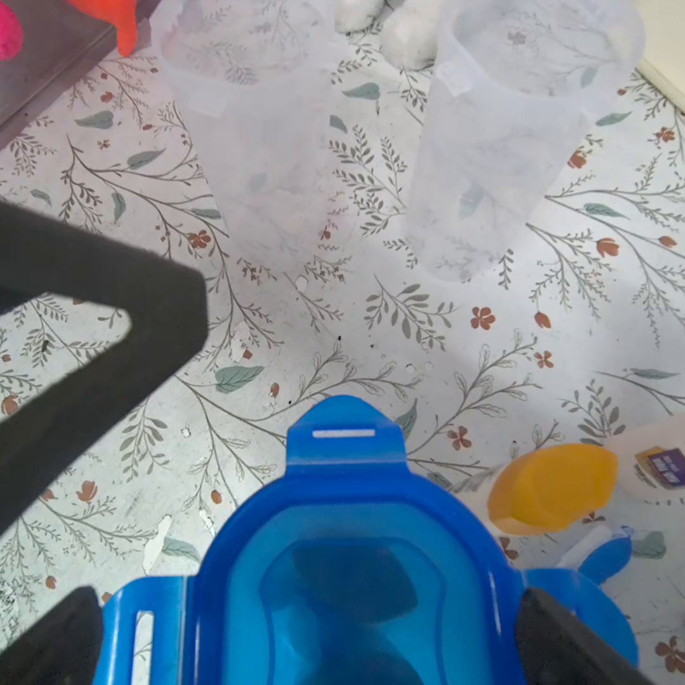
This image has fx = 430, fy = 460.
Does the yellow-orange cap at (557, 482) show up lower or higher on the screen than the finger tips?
higher
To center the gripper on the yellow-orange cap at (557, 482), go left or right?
right
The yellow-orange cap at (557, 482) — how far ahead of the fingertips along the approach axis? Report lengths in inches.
1.9
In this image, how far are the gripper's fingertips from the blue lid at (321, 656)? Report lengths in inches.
0.5
